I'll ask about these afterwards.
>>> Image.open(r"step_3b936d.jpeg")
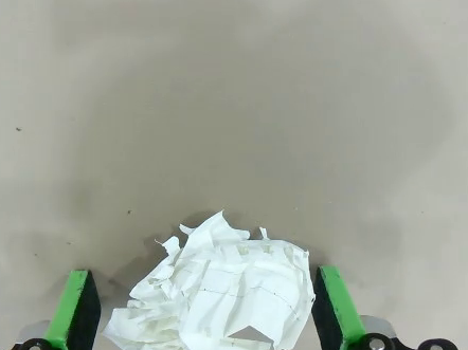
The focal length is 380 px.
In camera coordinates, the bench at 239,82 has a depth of 4.3 inches.
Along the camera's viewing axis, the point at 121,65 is 4.1 inches out.
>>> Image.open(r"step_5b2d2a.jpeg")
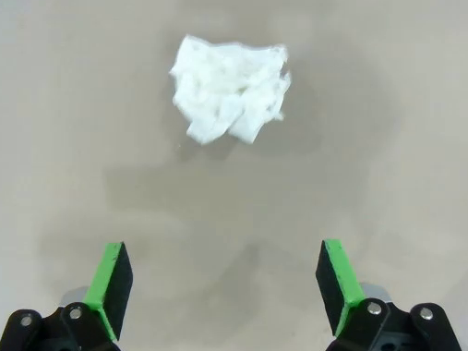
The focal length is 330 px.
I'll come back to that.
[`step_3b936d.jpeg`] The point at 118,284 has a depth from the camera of 5.5 inches.
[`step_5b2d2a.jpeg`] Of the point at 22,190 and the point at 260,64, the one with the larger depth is the point at 22,190.
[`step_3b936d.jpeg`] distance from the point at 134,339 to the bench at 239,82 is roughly 3.6 inches
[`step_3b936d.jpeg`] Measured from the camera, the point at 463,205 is 5.4 inches away.
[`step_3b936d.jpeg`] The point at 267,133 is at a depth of 4.6 inches.
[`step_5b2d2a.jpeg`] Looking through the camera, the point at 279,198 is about 7.8 inches away.
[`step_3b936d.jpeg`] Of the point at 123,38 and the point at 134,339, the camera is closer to the point at 123,38.
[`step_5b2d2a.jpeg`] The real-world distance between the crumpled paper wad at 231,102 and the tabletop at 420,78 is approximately 4.4 inches.
